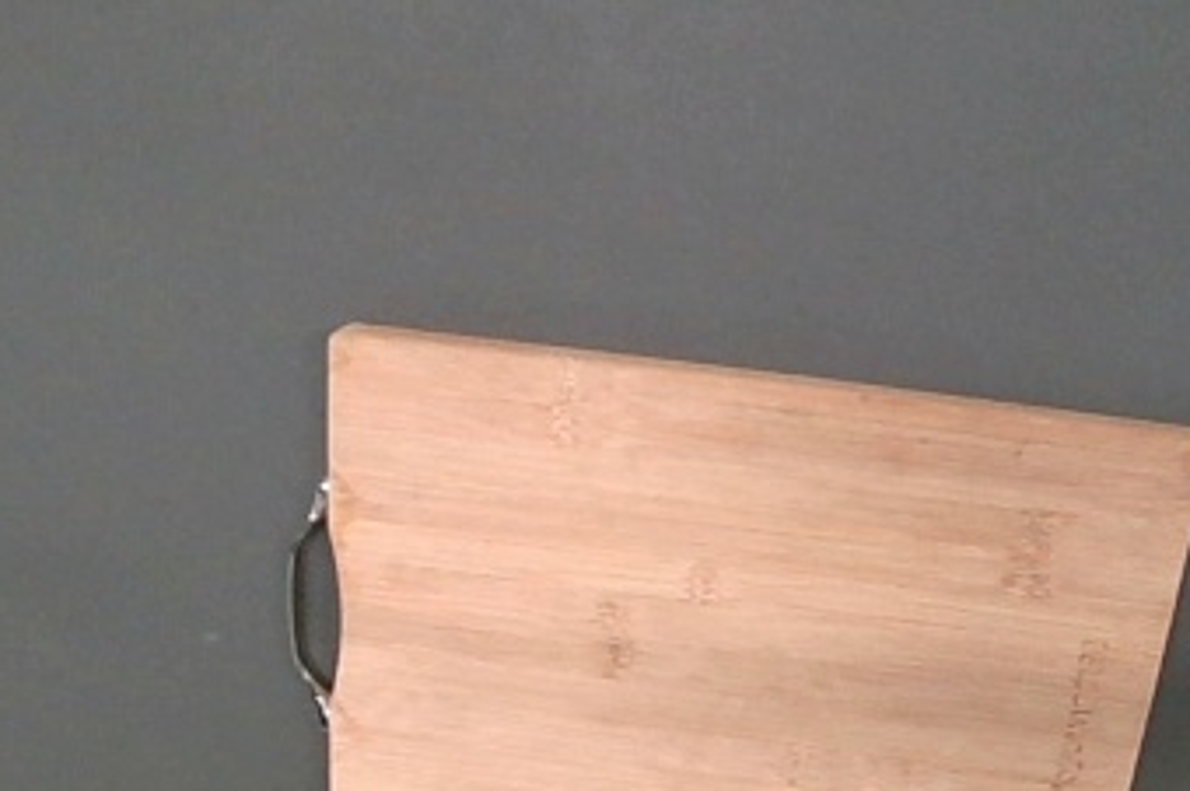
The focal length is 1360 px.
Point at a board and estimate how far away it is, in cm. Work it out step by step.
Pixel: (750, 691)
Opposite edges: (338, 594), (1153, 702)
Size in pixels = sqrt((1153 - 338)^2 + (702 - 594)^2) = 822 px
True size ≈ 32.8 cm
Depth = focal length * true size / size in pixels = 1360 * 32.8 / 822 = 54.3 cm
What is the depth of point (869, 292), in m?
0.497
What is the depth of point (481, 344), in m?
0.512
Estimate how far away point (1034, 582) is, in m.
0.518
